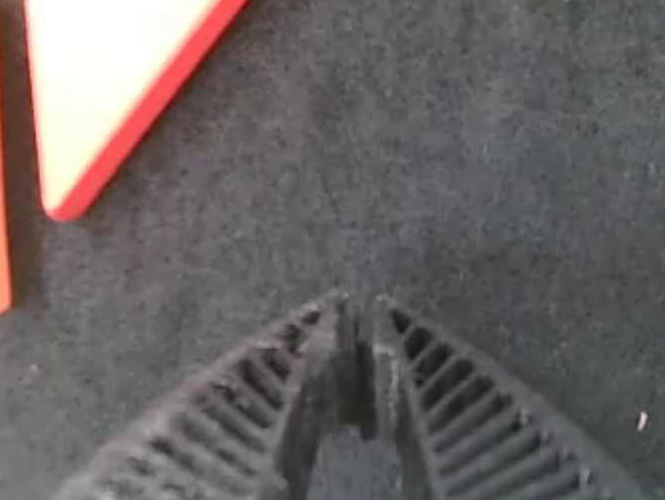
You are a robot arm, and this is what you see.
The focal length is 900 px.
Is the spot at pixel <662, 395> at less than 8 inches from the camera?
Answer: Yep
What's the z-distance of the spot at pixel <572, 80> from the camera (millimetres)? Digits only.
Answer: 136
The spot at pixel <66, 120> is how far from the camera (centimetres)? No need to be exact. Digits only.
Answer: 14
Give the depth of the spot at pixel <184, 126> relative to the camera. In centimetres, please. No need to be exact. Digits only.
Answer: 15
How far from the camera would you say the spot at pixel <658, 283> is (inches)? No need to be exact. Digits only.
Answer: 5
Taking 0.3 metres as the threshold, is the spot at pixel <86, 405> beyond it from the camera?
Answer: Nope
